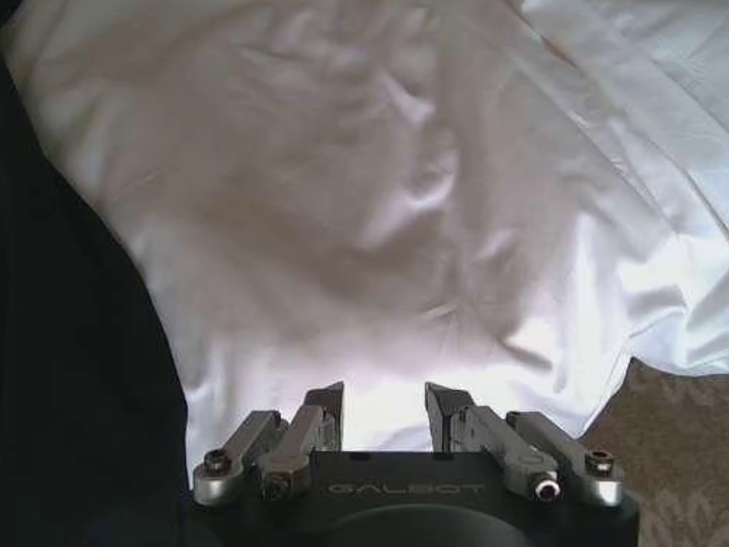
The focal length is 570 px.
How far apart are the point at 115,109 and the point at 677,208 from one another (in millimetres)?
325

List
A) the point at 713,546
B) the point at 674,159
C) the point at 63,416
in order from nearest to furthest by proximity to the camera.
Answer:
the point at 63,416, the point at 674,159, the point at 713,546

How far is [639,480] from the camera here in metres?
0.887

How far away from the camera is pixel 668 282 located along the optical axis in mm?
321

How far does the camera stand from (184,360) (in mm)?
251

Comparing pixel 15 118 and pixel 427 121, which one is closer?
pixel 15 118

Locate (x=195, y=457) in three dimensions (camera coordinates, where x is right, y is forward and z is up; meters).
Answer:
(-0.075, 0.251, -0.082)

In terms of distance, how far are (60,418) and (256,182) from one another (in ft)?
0.476

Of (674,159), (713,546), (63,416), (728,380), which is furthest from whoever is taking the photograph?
(728,380)

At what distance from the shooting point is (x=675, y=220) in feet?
1.065

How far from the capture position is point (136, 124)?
0.313 m

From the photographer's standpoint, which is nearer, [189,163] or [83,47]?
[189,163]

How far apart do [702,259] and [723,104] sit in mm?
89

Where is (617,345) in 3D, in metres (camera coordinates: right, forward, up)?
(0.140, 0.314, -0.040)

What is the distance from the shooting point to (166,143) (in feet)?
1.009

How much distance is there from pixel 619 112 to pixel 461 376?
195mm

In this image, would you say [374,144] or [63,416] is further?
[374,144]

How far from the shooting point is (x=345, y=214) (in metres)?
0.300

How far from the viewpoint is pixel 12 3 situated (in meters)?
0.369

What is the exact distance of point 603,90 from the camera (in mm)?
348

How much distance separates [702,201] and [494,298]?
14.4cm

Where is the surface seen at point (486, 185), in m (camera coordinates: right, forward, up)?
(0.069, 0.321, 0.050)

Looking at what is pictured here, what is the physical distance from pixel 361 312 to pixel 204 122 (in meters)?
0.146
